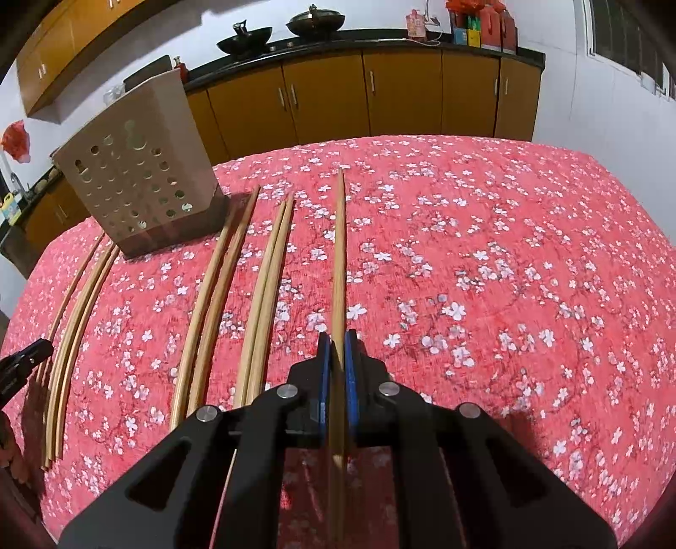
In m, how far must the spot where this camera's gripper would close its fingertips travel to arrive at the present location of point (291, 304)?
0.039

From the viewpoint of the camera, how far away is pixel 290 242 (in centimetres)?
18.5

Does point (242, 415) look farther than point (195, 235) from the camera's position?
No

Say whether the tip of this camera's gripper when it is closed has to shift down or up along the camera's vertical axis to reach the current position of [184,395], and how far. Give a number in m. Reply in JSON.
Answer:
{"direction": "down", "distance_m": 0.031}

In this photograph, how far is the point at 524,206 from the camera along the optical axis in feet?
0.611

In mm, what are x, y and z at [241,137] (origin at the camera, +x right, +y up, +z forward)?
(-485, 692, 1131)

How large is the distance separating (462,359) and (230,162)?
330mm

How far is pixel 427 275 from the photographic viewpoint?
0.496 feet

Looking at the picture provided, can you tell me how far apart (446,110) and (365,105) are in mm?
455

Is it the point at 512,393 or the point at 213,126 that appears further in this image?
the point at 213,126

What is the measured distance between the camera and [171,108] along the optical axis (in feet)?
0.422

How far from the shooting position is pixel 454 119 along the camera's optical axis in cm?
115.2

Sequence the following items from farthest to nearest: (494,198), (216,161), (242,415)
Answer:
(216,161) > (494,198) > (242,415)

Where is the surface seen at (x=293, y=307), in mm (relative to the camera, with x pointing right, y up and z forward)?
(-25, -19, 148)

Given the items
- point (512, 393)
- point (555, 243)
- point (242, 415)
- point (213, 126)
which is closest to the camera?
point (242, 415)

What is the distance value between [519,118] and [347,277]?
177.7cm

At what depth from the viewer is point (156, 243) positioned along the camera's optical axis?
0.202 m

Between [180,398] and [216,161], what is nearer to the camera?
[180,398]

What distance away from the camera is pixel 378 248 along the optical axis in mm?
170

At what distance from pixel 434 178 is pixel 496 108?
1484 millimetres

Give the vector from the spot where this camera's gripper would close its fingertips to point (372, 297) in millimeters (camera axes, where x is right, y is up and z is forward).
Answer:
(18, 23, 16)

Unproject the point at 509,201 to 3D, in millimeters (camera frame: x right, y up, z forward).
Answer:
(156, 66, 193)

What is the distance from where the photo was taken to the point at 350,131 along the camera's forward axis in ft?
3.924

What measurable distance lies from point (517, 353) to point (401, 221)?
12.1 centimetres

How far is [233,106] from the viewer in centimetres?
99.0

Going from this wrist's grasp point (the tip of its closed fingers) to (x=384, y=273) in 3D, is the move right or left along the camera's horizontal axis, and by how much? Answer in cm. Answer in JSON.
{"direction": "right", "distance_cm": 2.7}

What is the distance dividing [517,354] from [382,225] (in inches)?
4.94
